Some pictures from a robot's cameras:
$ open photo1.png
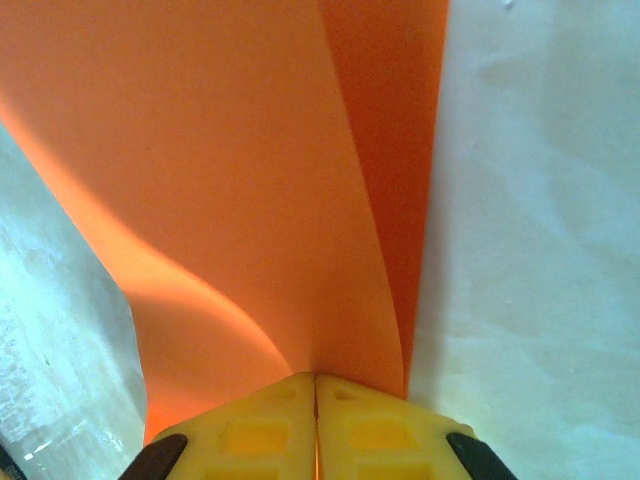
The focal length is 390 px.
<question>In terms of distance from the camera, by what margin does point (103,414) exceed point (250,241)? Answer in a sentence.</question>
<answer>Along the optical axis, point (103,414) is offset behind point (250,241) by 9.9 centimeters.</answer>
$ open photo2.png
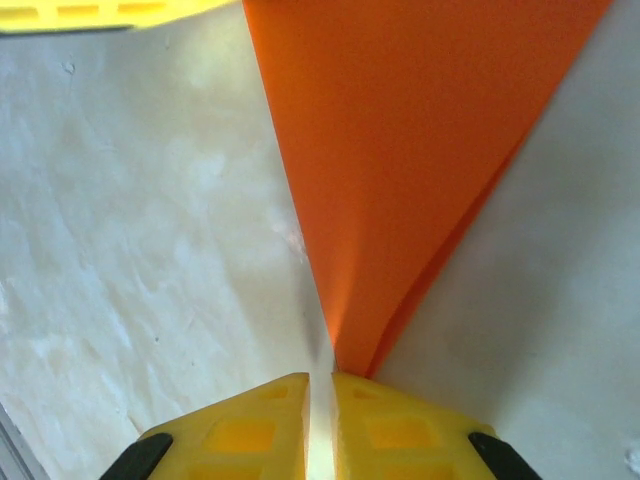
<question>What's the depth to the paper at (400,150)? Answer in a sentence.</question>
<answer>The estimated depth of the paper at (400,150) from the camera is 7.5 centimeters.</answer>
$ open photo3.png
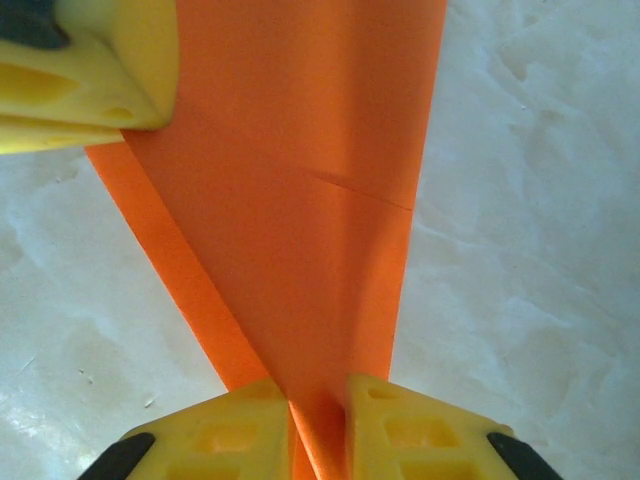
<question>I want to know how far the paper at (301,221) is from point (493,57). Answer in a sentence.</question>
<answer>The estimated distance from point (493,57) to the paper at (301,221) is 8.7 centimeters.</answer>
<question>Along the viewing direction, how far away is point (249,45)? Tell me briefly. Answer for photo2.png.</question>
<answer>Looking through the camera, point (249,45) is about 9.2 centimeters away.</answer>
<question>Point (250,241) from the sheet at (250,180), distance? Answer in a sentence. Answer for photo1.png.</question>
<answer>In the real scene, point (250,241) and the sheet at (250,180) are separated by 1.4 centimeters, point to point.</answer>
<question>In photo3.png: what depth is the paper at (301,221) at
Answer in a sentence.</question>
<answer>From the lens, the paper at (301,221) is about 10.9 centimeters away.</answer>
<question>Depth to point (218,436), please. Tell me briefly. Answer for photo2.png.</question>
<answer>Looking through the camera, point (218,436) is about 6.8 centimeters away.</answer>
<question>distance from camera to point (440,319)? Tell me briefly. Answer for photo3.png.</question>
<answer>The camera is separated from point (440,319) by 11.6 centimeters.</answer>
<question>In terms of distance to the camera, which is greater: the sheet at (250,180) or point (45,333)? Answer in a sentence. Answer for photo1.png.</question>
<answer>Of the two, the sheet at (250,180) and point (45,333), the farther is point (45,333).</answer>
